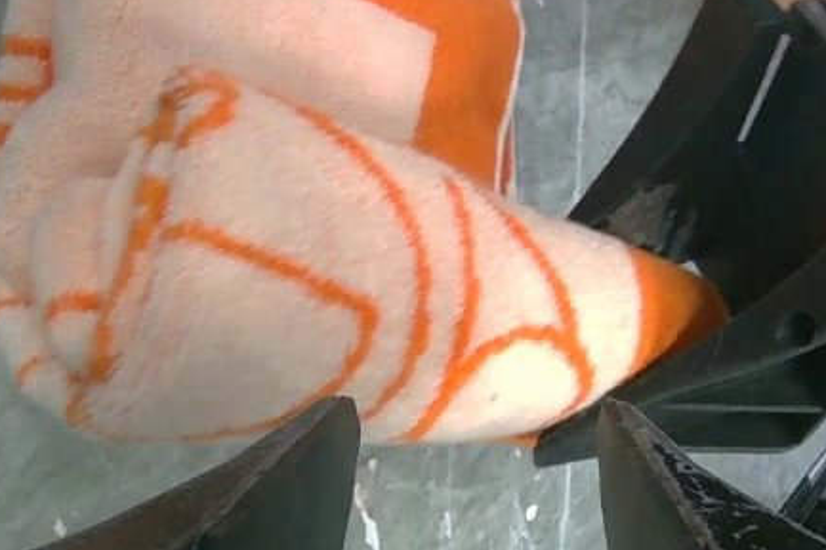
Q: Robot, is the orange towel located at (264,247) under 0.1 meters from your finger tips? Return a boolean.
A: true
